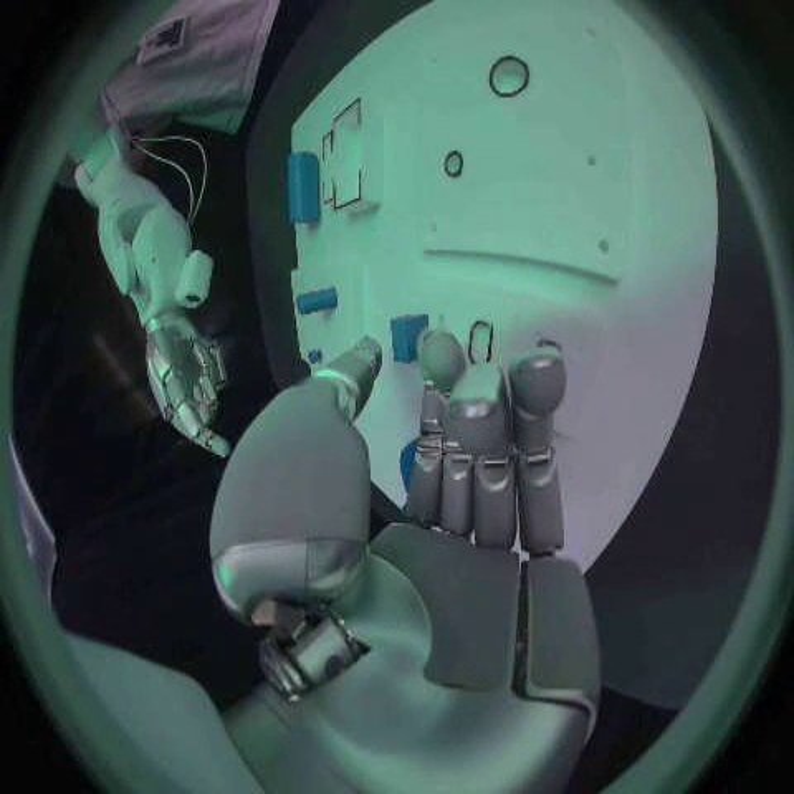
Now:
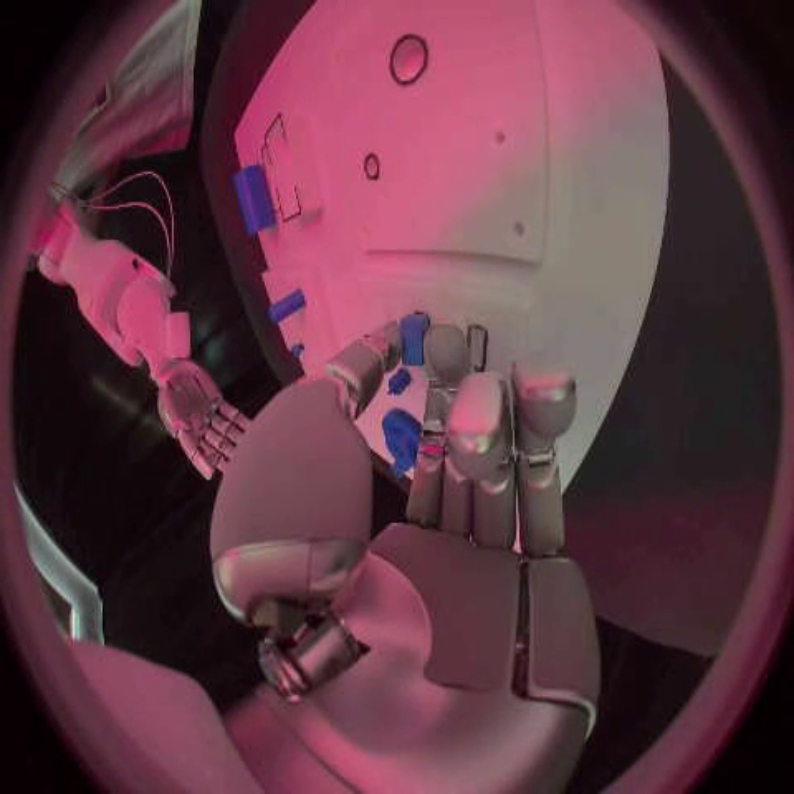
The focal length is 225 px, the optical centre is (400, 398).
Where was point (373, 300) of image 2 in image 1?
[424, 306]
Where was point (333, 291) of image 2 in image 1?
[374, 294]
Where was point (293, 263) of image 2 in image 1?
[330, 261]
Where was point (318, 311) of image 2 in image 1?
[349, 313]
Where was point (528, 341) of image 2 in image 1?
[598, 363]
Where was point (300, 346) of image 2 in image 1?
[318, 353]
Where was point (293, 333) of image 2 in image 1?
[311, 338]
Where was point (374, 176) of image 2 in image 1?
[455, 173]
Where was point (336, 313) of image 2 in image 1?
[372, 319]
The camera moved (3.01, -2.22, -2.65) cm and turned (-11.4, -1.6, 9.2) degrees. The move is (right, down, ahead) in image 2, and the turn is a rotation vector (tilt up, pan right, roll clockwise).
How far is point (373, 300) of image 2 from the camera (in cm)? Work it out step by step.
Same point in image 1: (424, 306)
Lens distortion: too large to triangulate
Depth by eye ≈ 16.3 cm
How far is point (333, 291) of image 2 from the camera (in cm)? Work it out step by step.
Same point in image 1: (374, 294)
Lens distortion: too large to triangulate
Depth by eye ≈ 19.1 cm
